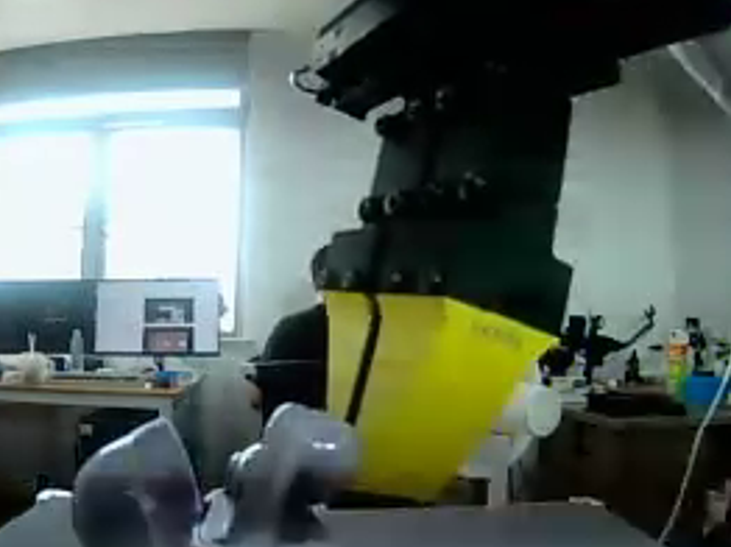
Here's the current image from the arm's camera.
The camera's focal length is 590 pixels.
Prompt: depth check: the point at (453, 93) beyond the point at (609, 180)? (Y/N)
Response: N

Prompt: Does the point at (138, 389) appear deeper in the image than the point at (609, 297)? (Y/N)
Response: N

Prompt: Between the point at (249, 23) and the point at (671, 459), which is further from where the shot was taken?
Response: point at (249, 23)

